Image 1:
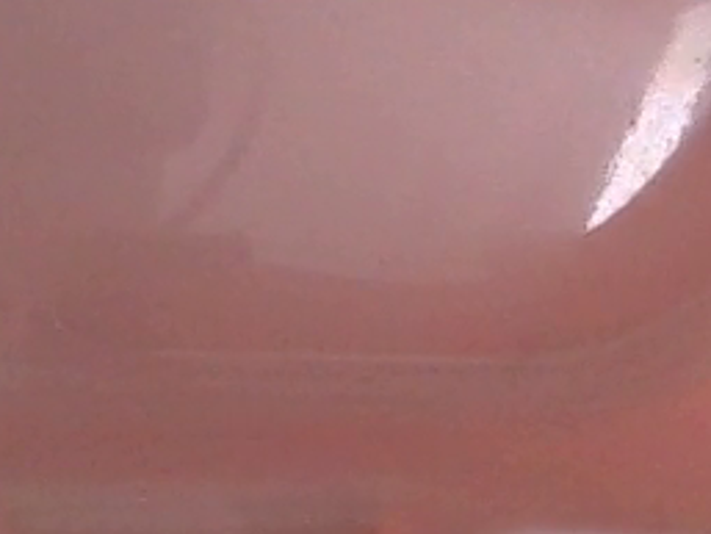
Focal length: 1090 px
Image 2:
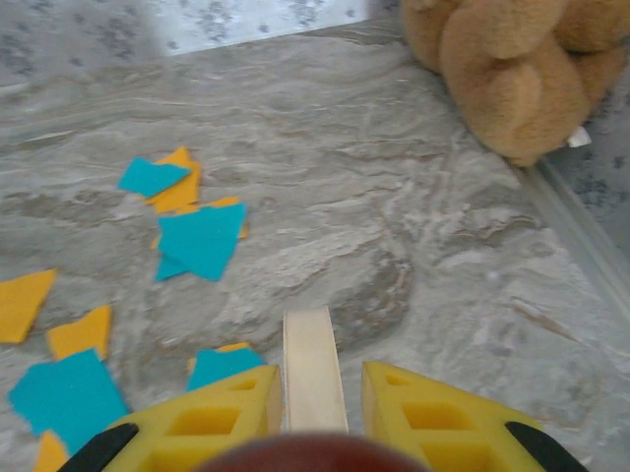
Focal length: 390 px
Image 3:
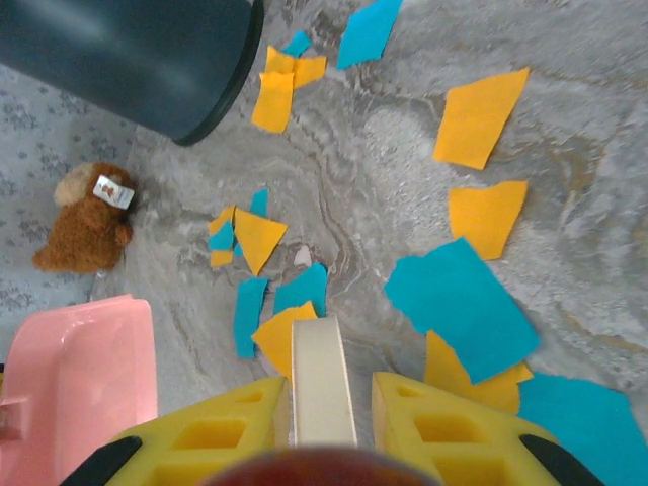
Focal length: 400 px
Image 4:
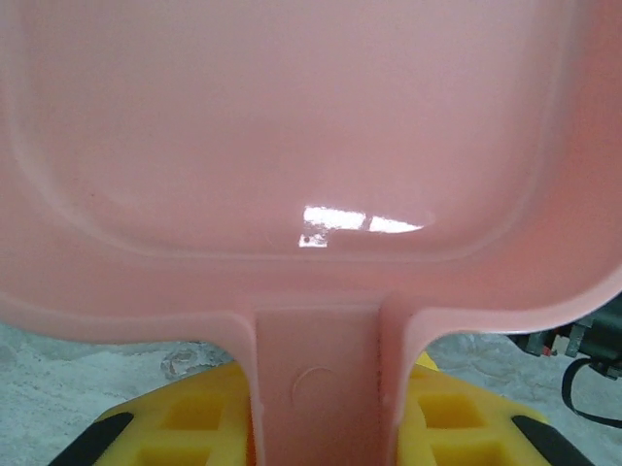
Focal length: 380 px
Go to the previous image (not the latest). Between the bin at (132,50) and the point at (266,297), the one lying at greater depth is the bin at (132,50).
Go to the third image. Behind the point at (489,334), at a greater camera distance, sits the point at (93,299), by 46.5 centimeters.
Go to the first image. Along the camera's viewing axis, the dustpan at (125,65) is 8.7 centimeters out.
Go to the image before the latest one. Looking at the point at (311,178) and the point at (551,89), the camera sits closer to the point at (551,89).
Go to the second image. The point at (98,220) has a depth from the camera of 35.0 centimeters.
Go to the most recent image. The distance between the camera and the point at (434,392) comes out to 6.8 centimeters.
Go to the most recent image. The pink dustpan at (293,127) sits 8.6 centimeters from the camera.
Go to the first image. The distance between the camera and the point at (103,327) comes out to 8.9 centimeters.
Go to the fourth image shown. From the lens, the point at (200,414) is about 6.9 centimeters away.
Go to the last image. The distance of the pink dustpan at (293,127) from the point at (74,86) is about 4.7 centimeters.
